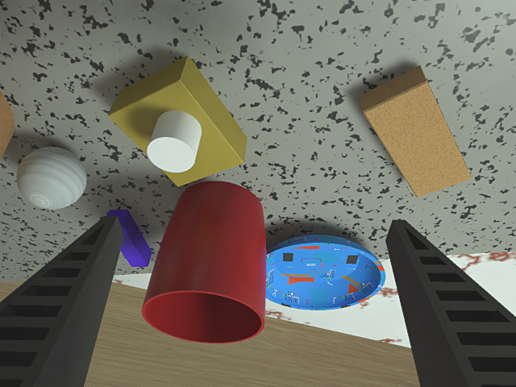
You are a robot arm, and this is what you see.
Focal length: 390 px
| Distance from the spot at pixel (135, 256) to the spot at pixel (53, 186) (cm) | 10.8 |
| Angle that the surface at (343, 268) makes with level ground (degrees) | 0 |
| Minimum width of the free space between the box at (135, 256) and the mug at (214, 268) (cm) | 3.7 |
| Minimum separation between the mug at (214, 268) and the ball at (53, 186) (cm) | 5.8 |
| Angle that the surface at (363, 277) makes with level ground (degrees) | 43 |
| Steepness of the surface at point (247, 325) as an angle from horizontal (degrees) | 90 |
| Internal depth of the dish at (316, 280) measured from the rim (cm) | 1.8 |
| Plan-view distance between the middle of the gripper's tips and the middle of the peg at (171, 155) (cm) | 5.0 |
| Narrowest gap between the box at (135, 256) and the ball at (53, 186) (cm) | 3.7 |
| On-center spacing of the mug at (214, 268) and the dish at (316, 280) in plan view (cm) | 9.9 |
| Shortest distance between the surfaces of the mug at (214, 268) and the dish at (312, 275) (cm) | 0.9 |
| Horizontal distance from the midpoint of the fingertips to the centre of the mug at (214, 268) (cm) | 12.1 |
